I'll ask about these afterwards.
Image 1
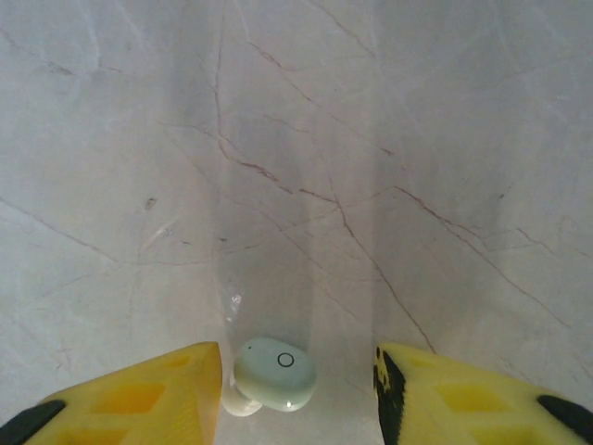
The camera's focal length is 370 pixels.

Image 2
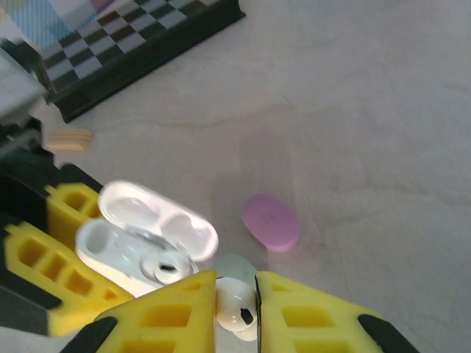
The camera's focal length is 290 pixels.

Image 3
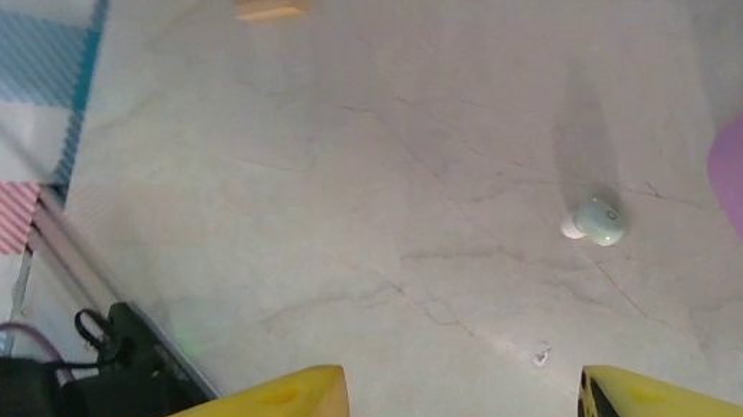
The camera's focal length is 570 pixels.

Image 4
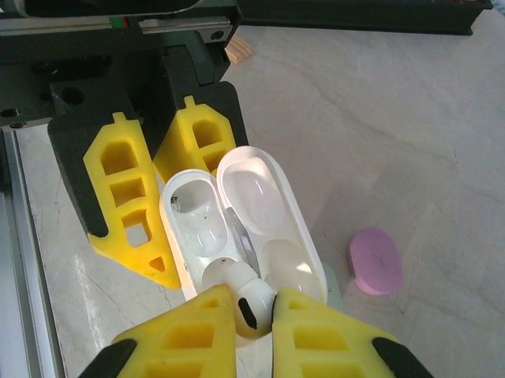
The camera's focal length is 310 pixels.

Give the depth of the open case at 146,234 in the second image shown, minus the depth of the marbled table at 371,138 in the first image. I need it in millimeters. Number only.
52
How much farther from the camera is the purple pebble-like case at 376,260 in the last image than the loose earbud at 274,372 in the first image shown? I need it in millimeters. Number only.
181
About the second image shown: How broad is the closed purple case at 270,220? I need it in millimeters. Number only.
41
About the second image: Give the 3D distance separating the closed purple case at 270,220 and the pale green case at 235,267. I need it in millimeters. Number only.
53
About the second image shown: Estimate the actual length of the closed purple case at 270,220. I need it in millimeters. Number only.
60
